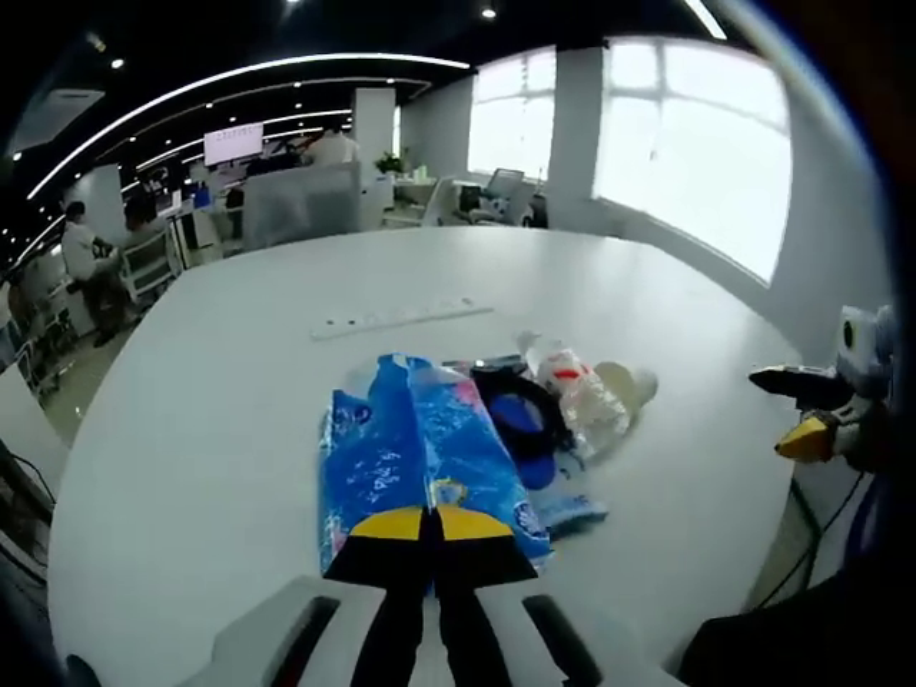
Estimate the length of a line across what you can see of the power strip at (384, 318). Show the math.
Actual size ≈ 17.1 cm
Endpoints: (311, 331), (476, 303)
Size in the image = √((476 - 311)² + (331 - 303)²) = 167 px
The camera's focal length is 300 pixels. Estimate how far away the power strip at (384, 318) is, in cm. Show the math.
Depth = focal length · actual size / size in the image = 300 · 17.1 / 167 = 30.7 cm
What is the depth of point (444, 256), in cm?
39.7
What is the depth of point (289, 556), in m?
0.135
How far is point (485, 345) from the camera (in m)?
0.270
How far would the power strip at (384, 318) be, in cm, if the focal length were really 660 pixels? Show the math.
Depth = focal length · actual size / size in the image = 660 · 17.1 / 167 = 67.6 cm
